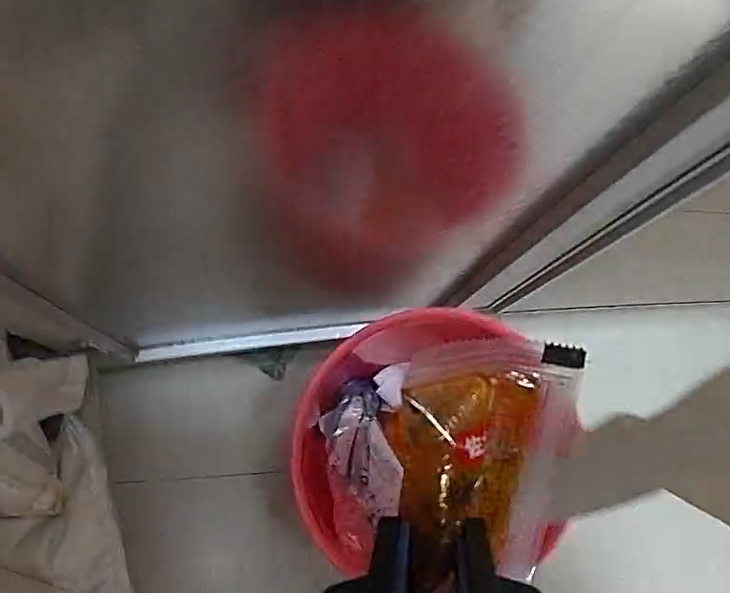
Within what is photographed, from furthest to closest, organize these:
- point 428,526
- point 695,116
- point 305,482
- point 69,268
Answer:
point 305,482 → point 69,268 → point 695,116 → point 428,526

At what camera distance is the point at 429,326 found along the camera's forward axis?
0.399m

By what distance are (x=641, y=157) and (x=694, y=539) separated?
22.79 inches

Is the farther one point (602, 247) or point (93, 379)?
point (93, 379)

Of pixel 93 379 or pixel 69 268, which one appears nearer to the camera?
pixel 69 268

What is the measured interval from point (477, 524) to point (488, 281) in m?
0.318

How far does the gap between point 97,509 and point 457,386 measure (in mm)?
426

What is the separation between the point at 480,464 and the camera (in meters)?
0.125

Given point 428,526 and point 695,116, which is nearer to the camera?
point 428,526

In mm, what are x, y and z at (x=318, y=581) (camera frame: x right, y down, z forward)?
(-49, 269, 511)

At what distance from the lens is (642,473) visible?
4.82 inches

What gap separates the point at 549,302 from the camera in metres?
0.577

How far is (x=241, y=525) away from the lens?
513 millimetres

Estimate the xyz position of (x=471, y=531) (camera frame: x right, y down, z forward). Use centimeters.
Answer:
(2.0, 4.5, 10.5)

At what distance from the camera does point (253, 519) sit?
1.696 feet

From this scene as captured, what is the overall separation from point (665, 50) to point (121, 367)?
1.694 ft

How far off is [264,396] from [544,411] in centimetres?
44.8

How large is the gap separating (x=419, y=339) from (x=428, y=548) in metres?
0.289

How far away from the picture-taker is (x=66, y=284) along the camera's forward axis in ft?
1.005

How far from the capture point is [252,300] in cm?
42.5

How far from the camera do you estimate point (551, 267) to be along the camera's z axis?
42.0 centimetres

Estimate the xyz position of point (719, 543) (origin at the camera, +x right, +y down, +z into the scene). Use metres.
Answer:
(0.443, 0.301, 0.586)

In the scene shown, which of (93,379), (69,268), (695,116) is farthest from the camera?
(93,379)
